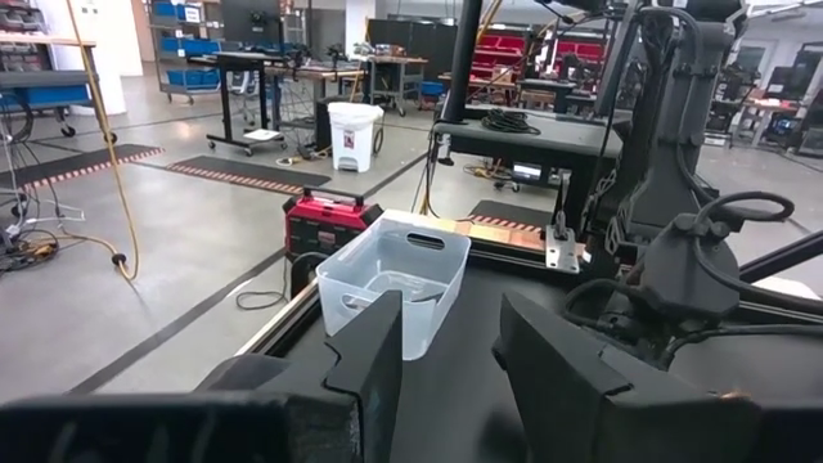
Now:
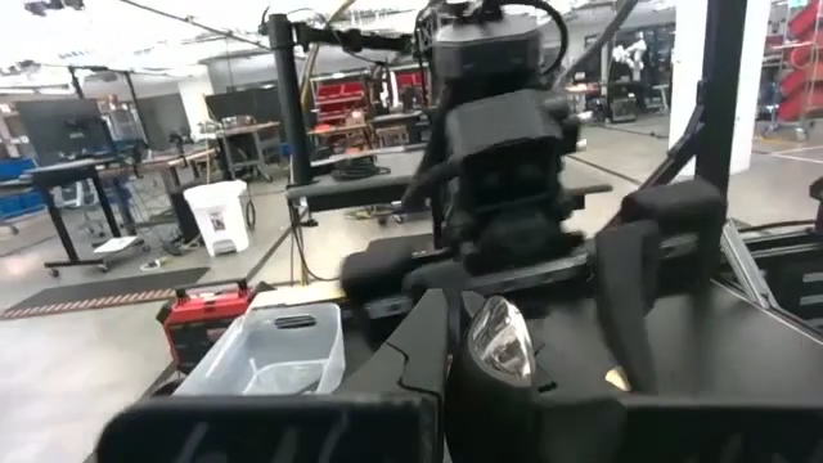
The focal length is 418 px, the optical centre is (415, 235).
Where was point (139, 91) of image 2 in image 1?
[314, 2]
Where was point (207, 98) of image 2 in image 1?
[369, 21]
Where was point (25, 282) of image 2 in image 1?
[189, 145]
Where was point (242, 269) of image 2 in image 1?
[358, 188]
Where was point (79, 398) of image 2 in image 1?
[209, 251]
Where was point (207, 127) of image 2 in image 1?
[362, 49]
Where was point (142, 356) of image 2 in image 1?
[260, 235]
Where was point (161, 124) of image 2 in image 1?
[322, 36]
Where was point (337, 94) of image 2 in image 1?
[491, 46]
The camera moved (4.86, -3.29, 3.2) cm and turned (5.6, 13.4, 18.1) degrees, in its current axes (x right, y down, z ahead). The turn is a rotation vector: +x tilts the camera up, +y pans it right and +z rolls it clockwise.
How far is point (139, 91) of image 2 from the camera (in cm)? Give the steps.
In image 1: (314, 2)
Lens distortion: small
Without the rotation = (314, 2) rotated by (-5.6, -13.4, -18.1) degrees = (143, 91)
Shift in x = 143 - 139 = 4 px, too small to triangulate
Estimated depth ≈ 456.2 cm
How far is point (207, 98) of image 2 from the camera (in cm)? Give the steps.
In image 1: (369, 21)
Lens distortion: small
Without the rotation = (369, 21) rotated by (-5.6, -13.4, -18.1) degrees = (210, 97)
Shift in x = 210 - 207 = 3 px, too small to triangulate
Estimated depth ≈ 484.5 cm
